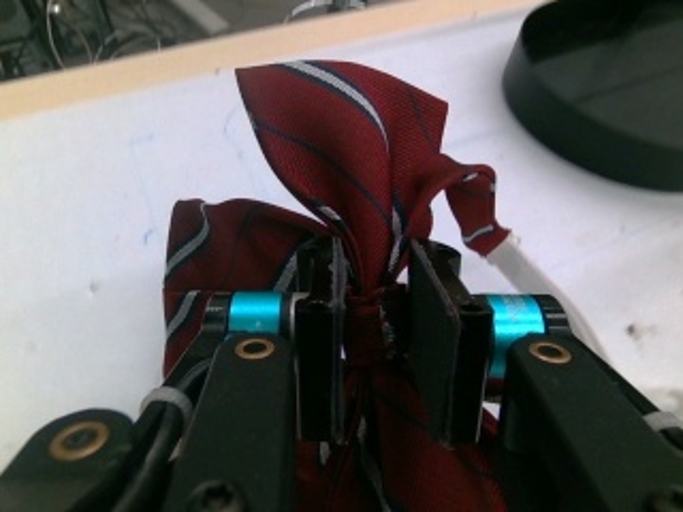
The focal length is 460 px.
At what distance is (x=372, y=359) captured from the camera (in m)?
0.096

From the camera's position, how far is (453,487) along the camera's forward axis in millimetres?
91

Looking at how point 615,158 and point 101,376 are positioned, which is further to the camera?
point 615,158

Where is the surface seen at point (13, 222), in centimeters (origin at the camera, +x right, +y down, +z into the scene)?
(-15.1, -1.5, 20.6)

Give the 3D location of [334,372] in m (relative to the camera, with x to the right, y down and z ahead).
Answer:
(-0.001, 0.020, 0.081)

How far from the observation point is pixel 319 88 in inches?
3.43

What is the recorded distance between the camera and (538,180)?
248mm

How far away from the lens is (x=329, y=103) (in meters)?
0.087

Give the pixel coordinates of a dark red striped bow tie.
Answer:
[346,161]

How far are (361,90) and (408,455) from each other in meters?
0.074

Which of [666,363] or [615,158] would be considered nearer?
[666,363]

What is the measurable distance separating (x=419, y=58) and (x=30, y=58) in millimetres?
1243

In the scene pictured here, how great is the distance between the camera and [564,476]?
0.052 metres

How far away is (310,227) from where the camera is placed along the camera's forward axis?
103mm

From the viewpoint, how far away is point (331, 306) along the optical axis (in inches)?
3.12

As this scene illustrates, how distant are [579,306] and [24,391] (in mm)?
223

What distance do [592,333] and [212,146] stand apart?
203mm

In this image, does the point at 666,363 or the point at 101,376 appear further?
the point at 666,363
